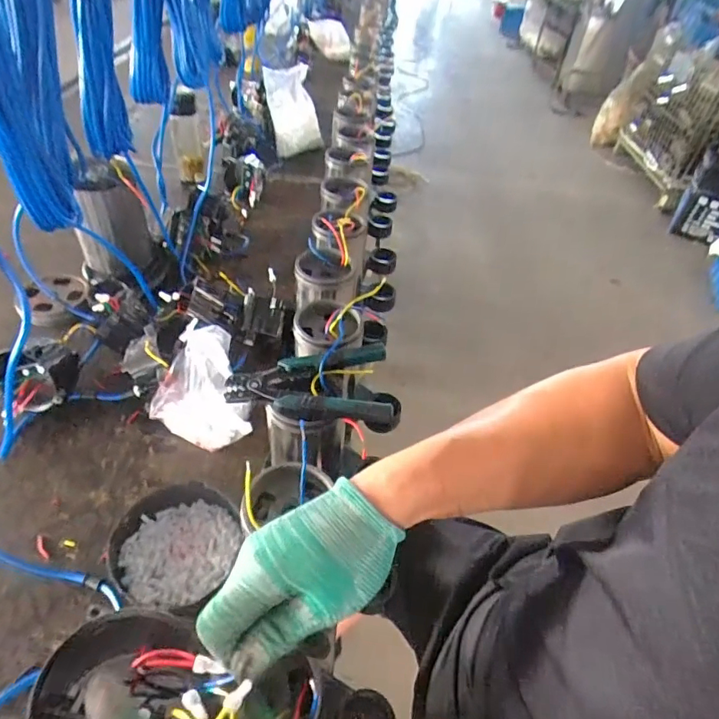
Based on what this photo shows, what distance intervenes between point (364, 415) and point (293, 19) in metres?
2.317

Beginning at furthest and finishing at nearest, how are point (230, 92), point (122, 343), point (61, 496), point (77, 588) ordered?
point (230, 92) → point (122, 343) → point (61, 496) → point (77, 588)

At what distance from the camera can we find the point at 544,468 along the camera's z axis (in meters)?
0.352

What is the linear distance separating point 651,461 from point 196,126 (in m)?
1.146

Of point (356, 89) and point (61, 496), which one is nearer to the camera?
point (61, 496)

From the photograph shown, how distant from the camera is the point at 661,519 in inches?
9.32

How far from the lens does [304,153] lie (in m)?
1.348

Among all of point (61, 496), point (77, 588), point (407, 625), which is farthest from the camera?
point (407, 625)

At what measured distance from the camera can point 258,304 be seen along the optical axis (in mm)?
784

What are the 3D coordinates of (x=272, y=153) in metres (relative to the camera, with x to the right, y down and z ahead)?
(-0.247, -0.585, 1.399)

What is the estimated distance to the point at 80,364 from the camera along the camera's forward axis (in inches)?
29.04

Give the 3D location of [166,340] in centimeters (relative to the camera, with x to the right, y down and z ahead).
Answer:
(-31.0, -3.0, 79.0)

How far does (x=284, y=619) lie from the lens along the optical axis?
0.295 metres

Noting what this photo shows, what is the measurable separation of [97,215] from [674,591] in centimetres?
86.1

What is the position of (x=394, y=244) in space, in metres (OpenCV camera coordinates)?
(0.157, -0.519, 2.214)

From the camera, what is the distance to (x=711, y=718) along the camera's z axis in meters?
0.185

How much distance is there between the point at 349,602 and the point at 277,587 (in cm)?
4.4

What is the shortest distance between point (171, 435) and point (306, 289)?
284mm

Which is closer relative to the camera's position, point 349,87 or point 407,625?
point 407,625

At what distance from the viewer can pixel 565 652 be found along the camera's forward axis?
0.284 meters

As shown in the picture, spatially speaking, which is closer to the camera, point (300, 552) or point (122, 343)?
point (300, 552)

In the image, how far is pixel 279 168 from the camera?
1.289 meters

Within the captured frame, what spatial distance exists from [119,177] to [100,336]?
0.255 m
